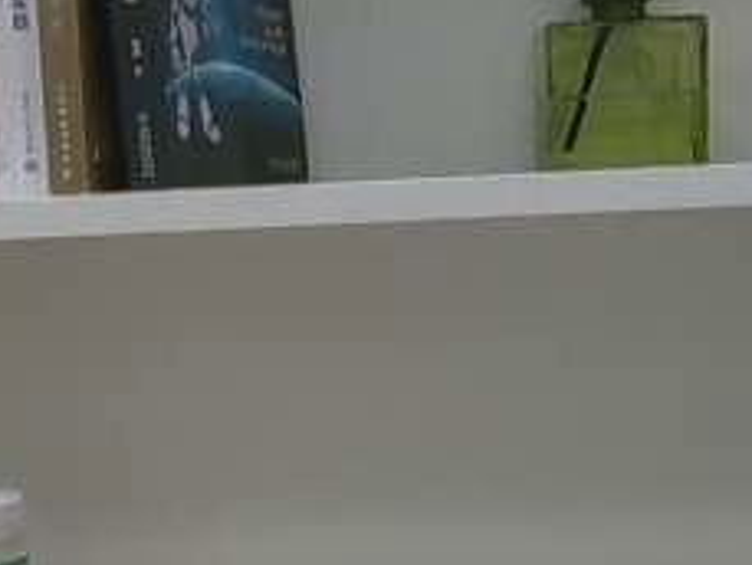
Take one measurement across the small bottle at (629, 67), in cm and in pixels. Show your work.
Physical size ≈ 8.9 cm
Edge pixels: (546, 67), (704, 67)
Apparent size = 704 − 546 = 158 px
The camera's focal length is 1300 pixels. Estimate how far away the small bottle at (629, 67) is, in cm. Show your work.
Depth = focal length × physical size / apparent size = 1300 × 8.9 / 158 = 73.2 cm
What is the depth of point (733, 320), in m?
0.790
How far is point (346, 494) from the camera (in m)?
0.823
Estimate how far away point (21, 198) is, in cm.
63.0
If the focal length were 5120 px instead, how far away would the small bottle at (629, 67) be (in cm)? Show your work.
Depth = focal length × physical size / apparent size = 5120 × 8.9 / 158 = 288.4 cm
